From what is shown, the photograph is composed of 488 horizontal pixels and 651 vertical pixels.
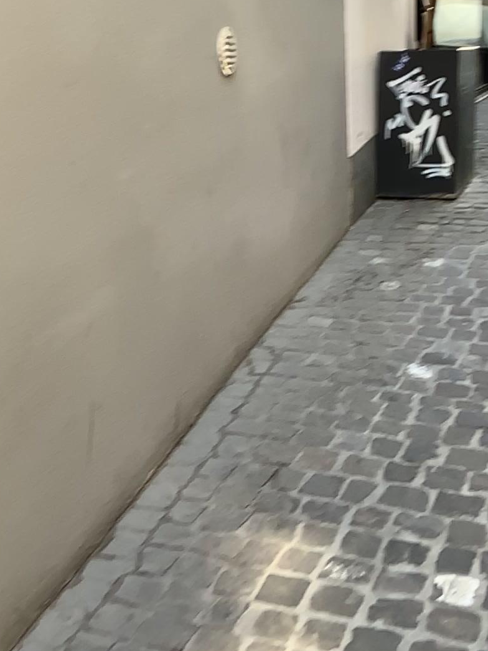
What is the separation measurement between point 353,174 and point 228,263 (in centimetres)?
192

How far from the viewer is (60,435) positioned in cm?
219

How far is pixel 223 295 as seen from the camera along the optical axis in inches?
123

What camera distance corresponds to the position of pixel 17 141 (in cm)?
194

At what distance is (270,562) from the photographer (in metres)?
2.25

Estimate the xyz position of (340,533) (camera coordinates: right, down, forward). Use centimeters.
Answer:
(22, 47, 233)

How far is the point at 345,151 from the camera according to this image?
4707mm

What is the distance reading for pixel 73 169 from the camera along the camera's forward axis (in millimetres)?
2164

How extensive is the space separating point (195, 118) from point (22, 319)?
3.53ft

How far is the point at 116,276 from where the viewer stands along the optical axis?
7.88 ft

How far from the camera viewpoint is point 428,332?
136 inches

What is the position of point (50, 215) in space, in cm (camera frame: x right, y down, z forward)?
(-41, -23, 208)

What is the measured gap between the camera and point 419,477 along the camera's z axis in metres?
2.54

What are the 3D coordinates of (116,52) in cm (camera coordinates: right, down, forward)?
(-31, -65, 233)
